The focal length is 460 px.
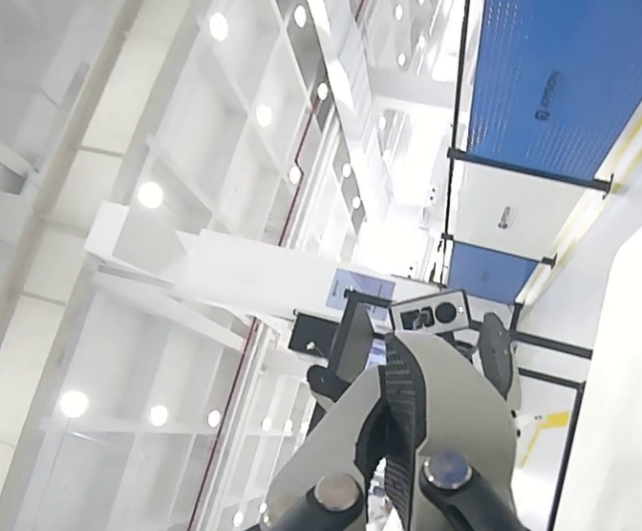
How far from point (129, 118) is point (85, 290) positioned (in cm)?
96.2

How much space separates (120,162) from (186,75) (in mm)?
976

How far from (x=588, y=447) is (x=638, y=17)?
1840 millimetres

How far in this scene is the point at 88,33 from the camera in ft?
10.001

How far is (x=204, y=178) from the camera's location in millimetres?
3742

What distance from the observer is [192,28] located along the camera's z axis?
3032mm

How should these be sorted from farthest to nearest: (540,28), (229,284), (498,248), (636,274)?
(498,248), (229,284), (540,28), (636,274)

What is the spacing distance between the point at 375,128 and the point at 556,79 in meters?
3.032

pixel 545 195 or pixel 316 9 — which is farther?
pixel 316 9

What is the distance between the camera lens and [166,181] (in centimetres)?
340.3

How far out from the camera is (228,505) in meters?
4.829

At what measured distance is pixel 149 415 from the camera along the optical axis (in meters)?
3.725

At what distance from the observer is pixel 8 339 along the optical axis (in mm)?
2588

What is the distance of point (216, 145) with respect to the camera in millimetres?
3828

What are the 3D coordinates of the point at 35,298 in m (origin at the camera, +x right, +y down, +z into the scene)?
(-1.444, 0.187, 2.615)

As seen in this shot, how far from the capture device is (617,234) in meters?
2.133

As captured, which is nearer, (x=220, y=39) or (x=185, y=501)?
(x=220, y=39)

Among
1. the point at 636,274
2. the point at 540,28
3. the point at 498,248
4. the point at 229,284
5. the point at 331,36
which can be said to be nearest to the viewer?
the point at 636,274

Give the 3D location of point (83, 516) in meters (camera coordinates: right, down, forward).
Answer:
(-1.664, 1.754, 3.320)

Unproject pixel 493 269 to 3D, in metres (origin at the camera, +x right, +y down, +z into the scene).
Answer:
(1.456, 0.037, 3.799)

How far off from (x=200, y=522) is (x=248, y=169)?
3269 millimetres

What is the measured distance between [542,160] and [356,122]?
258.8 centimetres

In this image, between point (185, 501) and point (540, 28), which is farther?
point (185, 501)
